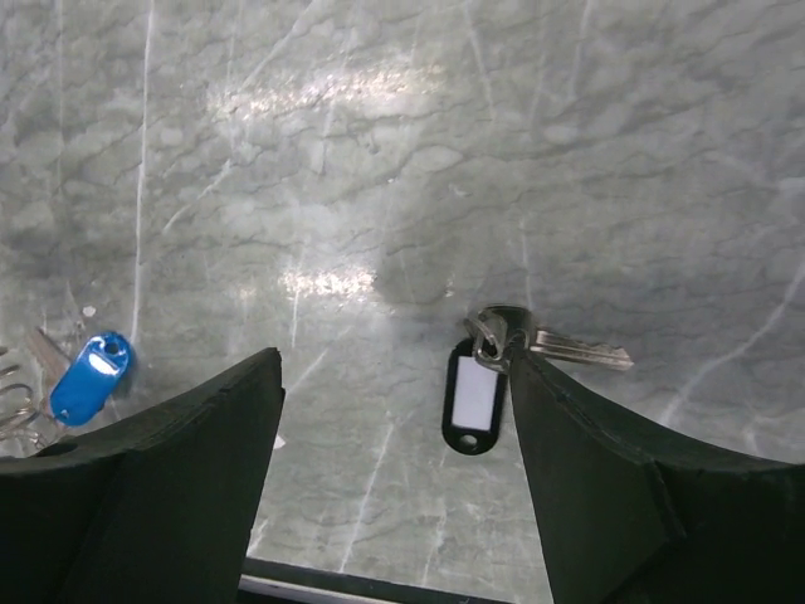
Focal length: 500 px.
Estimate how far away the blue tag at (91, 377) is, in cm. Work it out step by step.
Real size ≈ 4.4 cm
Edges: (61, 420), (122, 336)
Apparent size = sqrt((122 - 61)^2 + (420 - 336)^2) = 104 px
Depth = focal length * real size / apparent size = 500 * 4.4 / 104 = 21.2 cm
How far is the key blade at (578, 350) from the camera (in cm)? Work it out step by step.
Real size ≈ 3.3 cm
Edges: (535, 342), (633, 362)
Apparent size = sqrt((633 - 535)^2 + (362 - 342)^2) = 100 px
Depth = focal length * real size / apparent size = 500 * 3.3 / 100 = 16.5 cm
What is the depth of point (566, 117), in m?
0.149
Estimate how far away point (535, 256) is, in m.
0.164
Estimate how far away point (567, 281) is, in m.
0.164
